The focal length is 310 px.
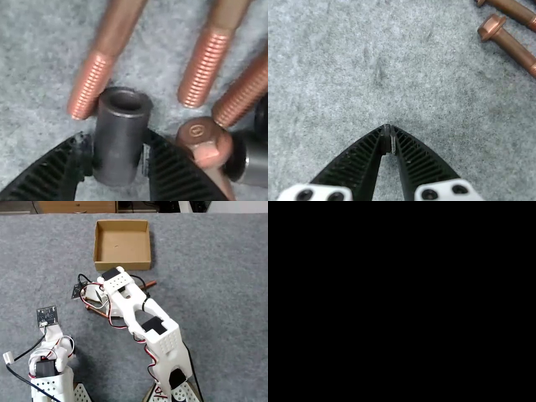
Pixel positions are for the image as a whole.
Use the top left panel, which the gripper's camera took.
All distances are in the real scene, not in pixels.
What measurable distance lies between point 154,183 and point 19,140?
7.2cm

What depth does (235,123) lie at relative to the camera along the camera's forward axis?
13.1 cm

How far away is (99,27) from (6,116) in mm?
60

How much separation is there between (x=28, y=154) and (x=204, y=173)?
0.276ft

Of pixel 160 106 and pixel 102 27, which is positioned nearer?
pixel 102 27

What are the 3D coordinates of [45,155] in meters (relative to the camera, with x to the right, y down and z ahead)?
(-0.032, 0.020, 0.111)

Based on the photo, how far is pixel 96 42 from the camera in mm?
113

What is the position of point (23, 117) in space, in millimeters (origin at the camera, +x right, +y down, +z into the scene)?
(-49, 7, 135)

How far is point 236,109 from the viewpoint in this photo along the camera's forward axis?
0.124 meters

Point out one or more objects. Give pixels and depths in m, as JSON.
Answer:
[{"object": "upright sleeve", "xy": [121, 127], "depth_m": 0.118}]

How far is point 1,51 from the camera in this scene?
12.0 centimetres

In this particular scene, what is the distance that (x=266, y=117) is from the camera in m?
0.120

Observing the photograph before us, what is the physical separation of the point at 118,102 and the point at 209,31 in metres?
0.045

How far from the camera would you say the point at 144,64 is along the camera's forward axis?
0.404 feet

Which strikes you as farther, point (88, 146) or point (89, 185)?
point (89, 185)

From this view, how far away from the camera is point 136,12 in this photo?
106 millimetres

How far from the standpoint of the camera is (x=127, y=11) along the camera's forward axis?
0.104 m

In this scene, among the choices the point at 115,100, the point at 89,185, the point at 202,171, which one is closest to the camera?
the point at 202,171
